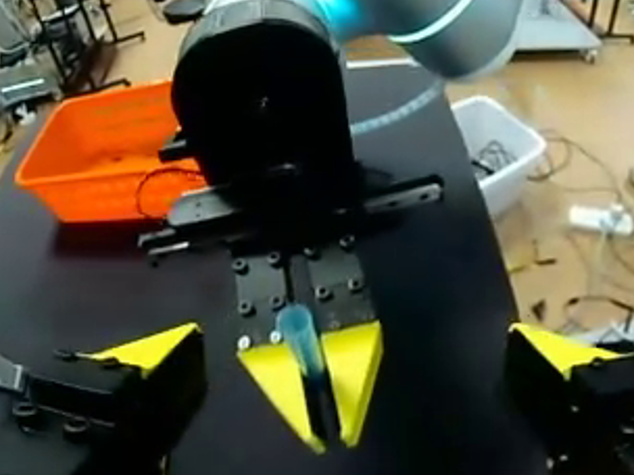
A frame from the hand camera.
- the point at (443, 409) depth value: 319 mm
- the point at (384, 298) or the point at (551, 192) farther away: the point at (551, 192)
- larger camera distance the point at (163, 90) or the point at (278, 373): the point at (163, 90)
- the point at (587, 192) or the point at (122, 186) in front: the point at (122, 186)
- the point at (587, 192)–the point at (278, 373) distance: 1535 mm
